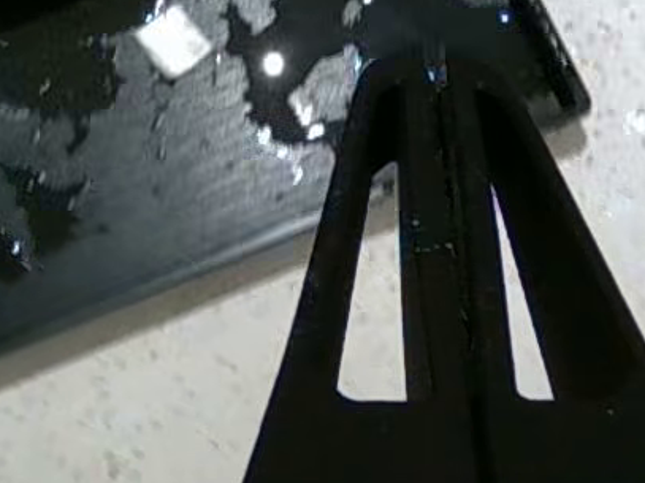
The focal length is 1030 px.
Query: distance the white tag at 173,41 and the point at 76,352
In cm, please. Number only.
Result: 9.9
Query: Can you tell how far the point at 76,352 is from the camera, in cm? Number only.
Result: 31.4
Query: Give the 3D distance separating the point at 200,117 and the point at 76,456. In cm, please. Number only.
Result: 10.6
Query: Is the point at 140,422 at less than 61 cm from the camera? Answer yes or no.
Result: yes
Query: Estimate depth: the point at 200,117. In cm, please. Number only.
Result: 31.6
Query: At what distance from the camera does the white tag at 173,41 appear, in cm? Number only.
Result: 31.8
